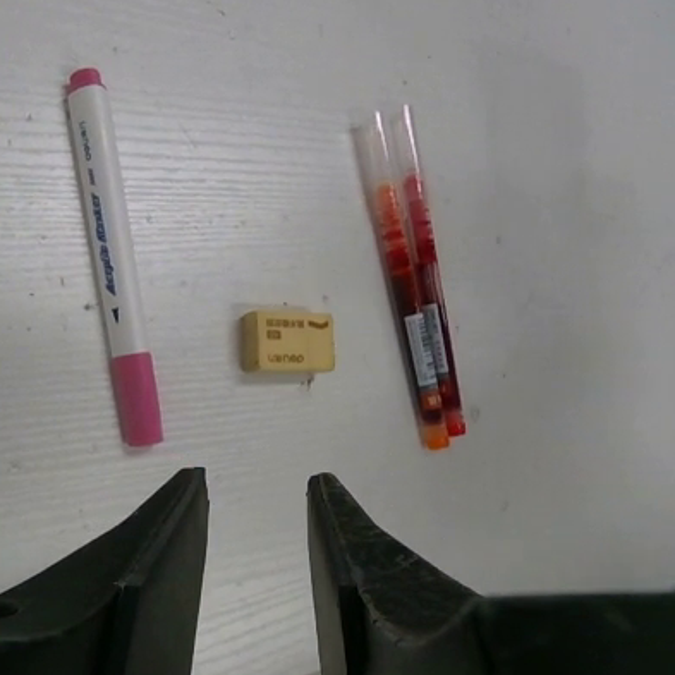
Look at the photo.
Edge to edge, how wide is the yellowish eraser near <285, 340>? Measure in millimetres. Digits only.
22
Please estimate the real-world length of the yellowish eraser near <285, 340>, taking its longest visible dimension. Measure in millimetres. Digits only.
35
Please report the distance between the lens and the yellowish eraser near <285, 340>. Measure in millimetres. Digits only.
240
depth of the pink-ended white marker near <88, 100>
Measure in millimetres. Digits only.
211
